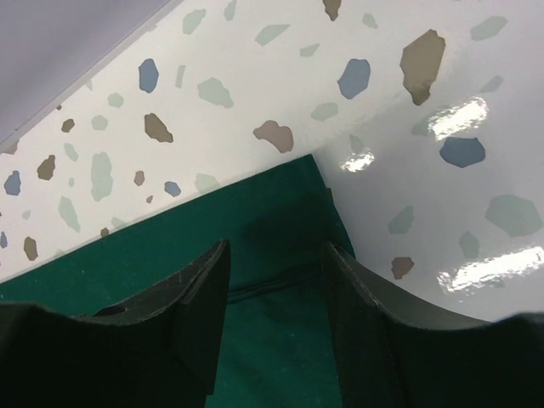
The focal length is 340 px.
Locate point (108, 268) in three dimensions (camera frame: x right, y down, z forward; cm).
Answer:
(-9.9, 3.4, 19.3)

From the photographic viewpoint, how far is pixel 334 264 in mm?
122

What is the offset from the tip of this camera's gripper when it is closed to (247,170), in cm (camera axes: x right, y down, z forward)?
(-1.3, -3.6, 0.8)

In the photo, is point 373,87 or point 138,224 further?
point 138,224

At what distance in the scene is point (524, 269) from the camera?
5.13 inches

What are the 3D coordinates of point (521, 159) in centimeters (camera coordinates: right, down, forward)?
(9.1, -1.9, 12.4)

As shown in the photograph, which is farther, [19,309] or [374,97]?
[374,97]

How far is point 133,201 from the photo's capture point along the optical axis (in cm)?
18.0

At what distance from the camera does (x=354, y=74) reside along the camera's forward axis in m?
0.135

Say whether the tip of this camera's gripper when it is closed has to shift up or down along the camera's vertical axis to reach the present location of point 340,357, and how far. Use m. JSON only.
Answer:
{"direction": "down", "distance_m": 0.032}

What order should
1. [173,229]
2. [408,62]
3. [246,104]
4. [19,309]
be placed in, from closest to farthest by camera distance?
[19,309], [408,62], [246,104], [173,229]

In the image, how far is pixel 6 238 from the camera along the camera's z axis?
0.217 meters

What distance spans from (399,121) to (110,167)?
14.8cm

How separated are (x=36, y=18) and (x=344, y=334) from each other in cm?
18.1

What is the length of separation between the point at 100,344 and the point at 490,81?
0.472 ft

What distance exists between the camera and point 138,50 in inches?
6.39

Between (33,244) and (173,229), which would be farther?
(33,244)

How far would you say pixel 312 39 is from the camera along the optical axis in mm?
138

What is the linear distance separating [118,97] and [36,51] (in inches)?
1.66

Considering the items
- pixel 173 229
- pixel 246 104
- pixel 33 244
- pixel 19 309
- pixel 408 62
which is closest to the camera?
pixel 19 309

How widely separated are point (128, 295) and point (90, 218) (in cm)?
4.9

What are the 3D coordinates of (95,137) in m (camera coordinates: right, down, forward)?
(-0.099, -0.039, 0.180)

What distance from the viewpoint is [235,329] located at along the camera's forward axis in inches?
6.85

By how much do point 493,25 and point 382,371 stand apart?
0.125 m

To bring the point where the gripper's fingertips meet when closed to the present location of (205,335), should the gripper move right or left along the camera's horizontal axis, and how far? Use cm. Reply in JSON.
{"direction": "left", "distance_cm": 2.1}

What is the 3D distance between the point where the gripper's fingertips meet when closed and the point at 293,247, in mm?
11

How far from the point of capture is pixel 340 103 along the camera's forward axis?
13.9cm
